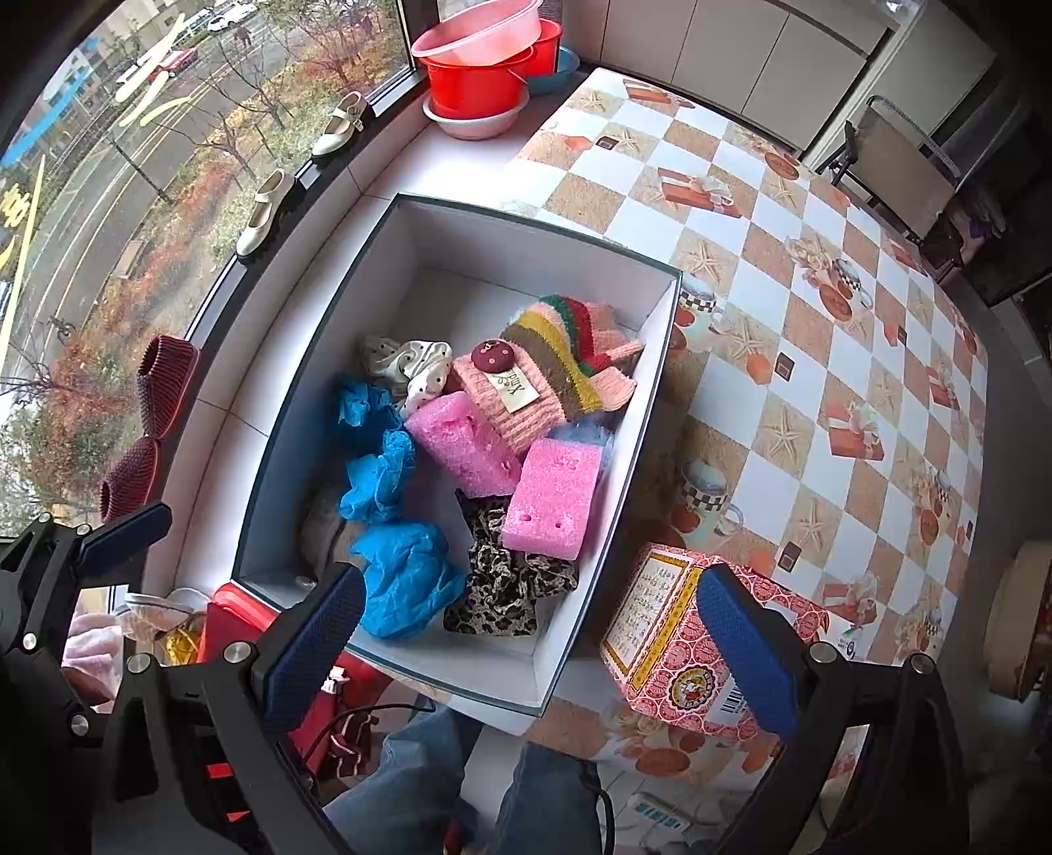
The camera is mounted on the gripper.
### the pink sponge at [549, 506], width
Use centimetres. Round it. Format: JSON
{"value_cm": 4}

### depth from camera for the blue cloth at [411, 580]
Use centimetres. Round it. Format: JSON
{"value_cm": 22}

